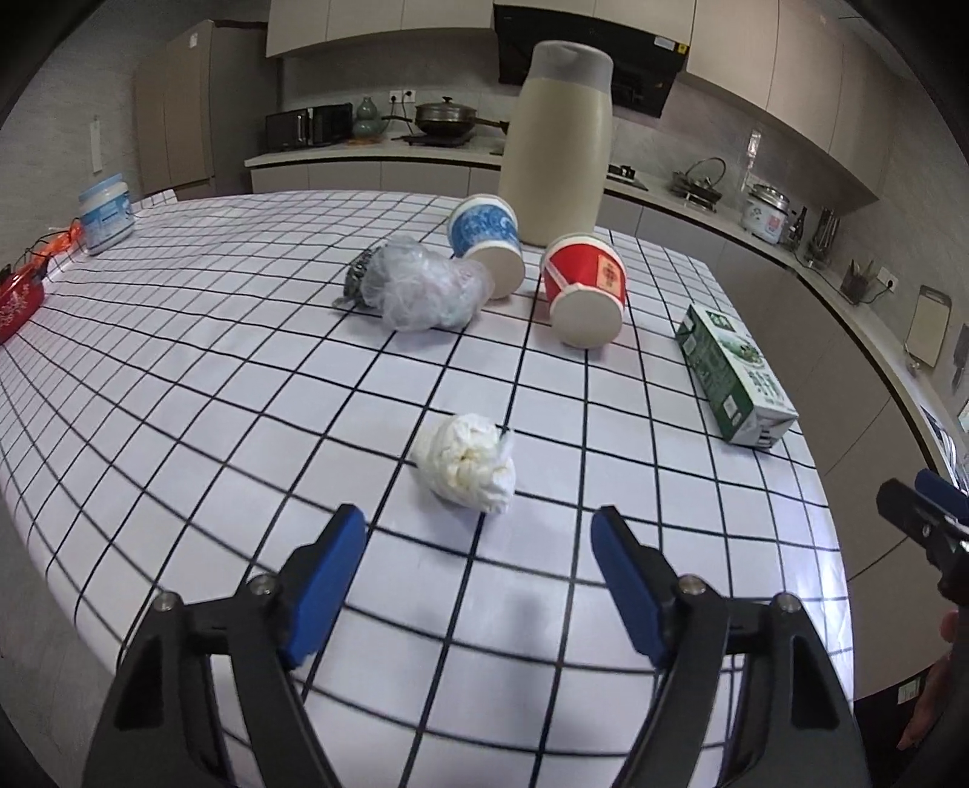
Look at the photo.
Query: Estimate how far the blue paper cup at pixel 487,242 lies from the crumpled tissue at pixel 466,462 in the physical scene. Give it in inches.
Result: Somewhere around 7.5 inches.
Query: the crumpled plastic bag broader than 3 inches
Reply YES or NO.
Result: NO.
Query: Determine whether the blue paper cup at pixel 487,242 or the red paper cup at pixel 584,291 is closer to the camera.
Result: The closer one is the red paper cup.
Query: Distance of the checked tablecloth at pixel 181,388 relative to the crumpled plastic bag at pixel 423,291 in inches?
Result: Close to 7.2 inches.
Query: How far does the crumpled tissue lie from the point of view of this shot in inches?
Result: Around 5.9 inches.
